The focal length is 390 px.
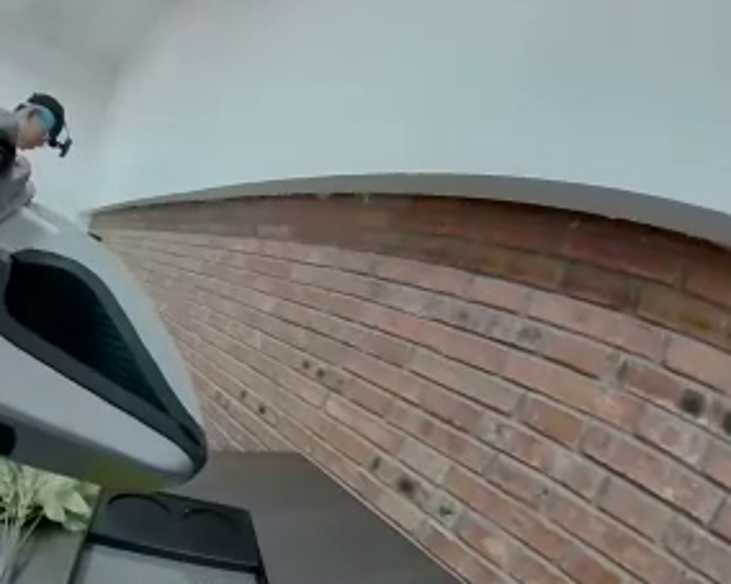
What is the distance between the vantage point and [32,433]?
0.219 ft

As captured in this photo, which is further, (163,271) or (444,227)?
(163,271)

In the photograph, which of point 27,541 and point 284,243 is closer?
point 27,541

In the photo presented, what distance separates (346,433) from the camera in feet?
2.970

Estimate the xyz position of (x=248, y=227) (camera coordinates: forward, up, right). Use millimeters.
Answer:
(1389, 241, -402)

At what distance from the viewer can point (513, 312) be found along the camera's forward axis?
777mm

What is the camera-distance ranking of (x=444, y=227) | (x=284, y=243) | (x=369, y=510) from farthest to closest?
(x=284, y=243)
(x=444, y=227)
(x=369, y=510)

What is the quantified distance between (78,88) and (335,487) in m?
4.345

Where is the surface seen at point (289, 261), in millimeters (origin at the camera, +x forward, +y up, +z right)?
(1207, 98, -224)

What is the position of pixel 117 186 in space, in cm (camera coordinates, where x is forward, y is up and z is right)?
(232.8, 80.8, -158.7)

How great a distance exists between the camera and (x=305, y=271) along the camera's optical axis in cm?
115.0

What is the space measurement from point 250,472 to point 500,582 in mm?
534

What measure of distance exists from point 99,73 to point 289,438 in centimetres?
424.1

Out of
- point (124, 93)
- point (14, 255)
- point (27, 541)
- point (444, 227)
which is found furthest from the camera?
point (124, 93)

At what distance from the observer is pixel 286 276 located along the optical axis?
119.6 cm

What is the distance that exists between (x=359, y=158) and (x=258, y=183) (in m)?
0.403

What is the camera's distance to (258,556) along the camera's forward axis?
14.52 inches

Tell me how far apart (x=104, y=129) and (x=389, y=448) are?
387.3 cm

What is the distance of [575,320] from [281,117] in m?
0.954

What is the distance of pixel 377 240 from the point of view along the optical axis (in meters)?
1.019

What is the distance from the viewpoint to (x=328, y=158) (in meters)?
1.011

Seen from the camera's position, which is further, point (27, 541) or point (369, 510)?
point (369, 510)

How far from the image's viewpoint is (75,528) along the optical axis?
0.328m
